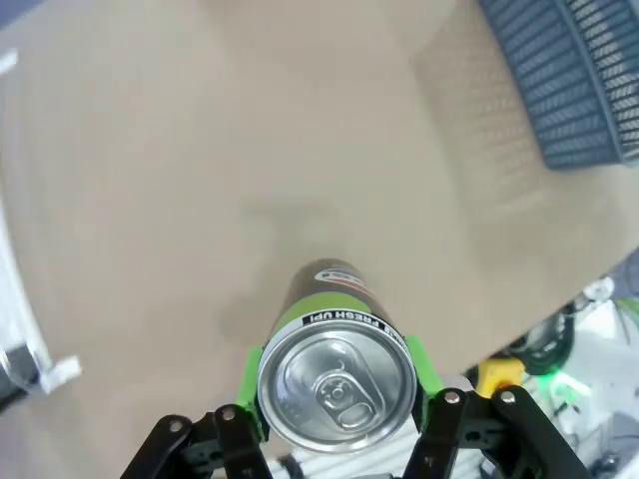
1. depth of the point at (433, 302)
About 365 millimeters
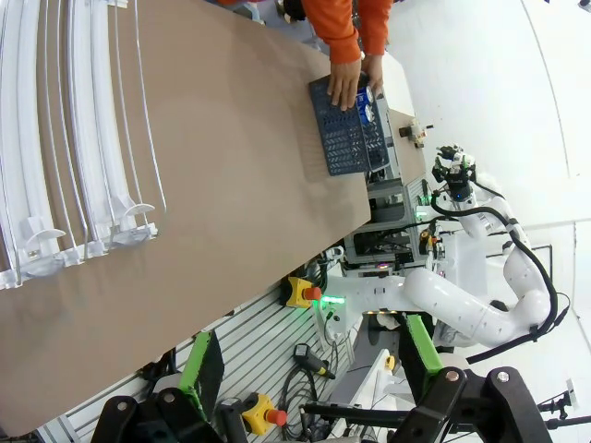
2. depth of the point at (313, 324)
About 1046 millimeters
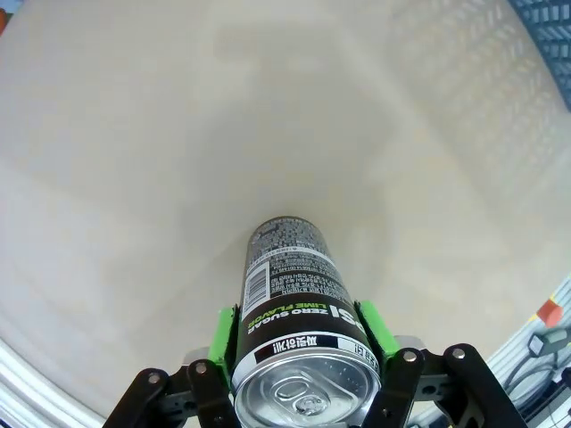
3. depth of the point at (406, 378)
About 91 millimeters
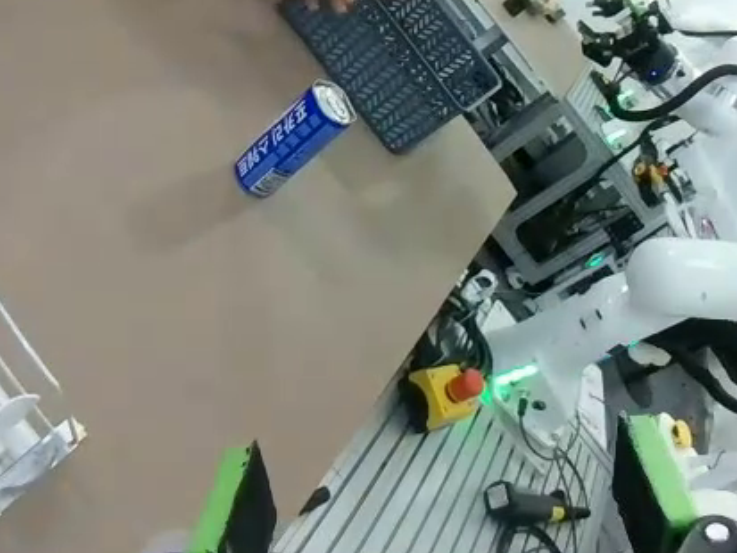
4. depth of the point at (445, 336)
About 989 millimeters
